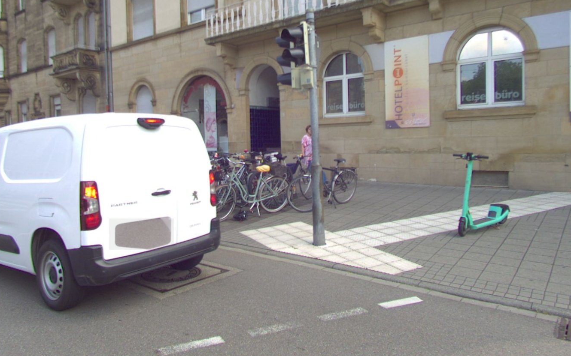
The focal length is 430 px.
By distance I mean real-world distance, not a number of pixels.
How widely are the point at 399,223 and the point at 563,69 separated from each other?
5.25 meters

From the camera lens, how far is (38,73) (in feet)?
73.4

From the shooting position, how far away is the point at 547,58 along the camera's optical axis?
9533 millimetres

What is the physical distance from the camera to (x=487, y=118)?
33.6 feet

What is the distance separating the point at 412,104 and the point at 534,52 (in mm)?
2685

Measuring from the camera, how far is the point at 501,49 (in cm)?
1013

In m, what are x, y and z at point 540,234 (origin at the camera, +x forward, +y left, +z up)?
(6.41, -3.47, -0.74)

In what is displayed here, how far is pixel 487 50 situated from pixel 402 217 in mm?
5188

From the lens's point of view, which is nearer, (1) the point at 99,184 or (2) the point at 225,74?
(1) the point at 99,184

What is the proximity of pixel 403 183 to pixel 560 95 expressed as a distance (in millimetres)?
3717

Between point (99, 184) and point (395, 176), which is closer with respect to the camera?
point (99, 184)

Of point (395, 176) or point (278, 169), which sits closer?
point (278, 169)

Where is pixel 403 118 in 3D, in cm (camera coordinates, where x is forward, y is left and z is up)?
(1126, -296, 147)

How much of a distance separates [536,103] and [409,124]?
2.65m

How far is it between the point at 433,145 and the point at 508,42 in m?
2.73

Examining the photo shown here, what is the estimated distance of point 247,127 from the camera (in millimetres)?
14260

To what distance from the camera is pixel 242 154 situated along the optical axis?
14.5 ft

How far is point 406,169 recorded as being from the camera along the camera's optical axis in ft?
37.3

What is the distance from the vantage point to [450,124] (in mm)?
10680

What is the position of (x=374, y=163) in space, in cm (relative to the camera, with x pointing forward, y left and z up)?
(1184, -235, 39)

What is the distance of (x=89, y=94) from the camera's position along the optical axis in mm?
19550

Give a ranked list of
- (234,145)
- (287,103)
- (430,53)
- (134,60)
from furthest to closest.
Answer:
(134,60), (287,103), (430,53), (234,145)

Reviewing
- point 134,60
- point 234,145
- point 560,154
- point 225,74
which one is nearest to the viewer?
point 234,145
